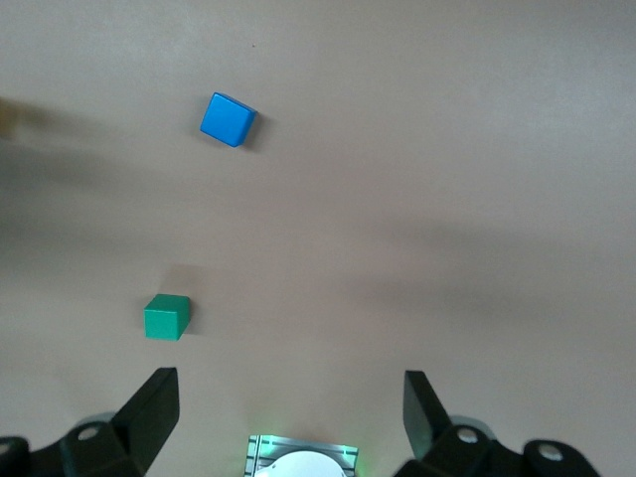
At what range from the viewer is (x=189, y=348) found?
2.068 feet

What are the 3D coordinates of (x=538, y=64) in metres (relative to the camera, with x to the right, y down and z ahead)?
(0.286, -0.231, 0.500)

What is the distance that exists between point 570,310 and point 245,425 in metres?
0.583

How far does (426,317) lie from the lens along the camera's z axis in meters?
0.615

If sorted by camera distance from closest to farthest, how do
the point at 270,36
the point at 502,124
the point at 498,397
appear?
the point at 270,36, the point at 502,124, the point at 498,397

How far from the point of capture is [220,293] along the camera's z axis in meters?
0.599

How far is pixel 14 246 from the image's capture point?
1.866ft

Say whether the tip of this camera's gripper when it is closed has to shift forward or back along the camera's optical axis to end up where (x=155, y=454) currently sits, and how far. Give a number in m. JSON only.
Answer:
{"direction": "back", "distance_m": 0.037}

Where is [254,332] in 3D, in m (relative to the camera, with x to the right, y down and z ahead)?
(-0.106, 0.149, 0.622)

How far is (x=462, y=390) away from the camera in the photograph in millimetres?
660

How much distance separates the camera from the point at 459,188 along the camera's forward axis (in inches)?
21.67

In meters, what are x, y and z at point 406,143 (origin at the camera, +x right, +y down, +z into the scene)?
(0.119, -0.133, 0.530)

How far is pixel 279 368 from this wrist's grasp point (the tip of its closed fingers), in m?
0.509

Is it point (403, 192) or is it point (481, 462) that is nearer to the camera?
point (481, 462)

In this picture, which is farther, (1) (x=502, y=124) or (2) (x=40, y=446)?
(2) (x=40, y=446)

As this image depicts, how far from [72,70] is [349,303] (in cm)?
50.1

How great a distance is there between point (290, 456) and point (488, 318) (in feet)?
1.346

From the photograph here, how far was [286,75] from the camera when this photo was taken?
0.501 meters

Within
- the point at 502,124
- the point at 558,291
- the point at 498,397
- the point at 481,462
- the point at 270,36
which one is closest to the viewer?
the point at 481,462

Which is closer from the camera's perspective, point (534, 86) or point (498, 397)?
point (534, 86)

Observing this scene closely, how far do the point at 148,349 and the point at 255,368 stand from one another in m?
0.179

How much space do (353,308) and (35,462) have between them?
1.725 feet

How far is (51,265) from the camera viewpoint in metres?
0.579

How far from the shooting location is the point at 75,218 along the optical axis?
1.824ft

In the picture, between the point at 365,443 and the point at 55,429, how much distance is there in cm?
55.6

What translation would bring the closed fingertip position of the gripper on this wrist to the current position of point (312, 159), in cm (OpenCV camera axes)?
(0.0, -17.2, 37.2)

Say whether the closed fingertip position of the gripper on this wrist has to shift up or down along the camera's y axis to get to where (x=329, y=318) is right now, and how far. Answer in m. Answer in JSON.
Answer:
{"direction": "down", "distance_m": 0.065}
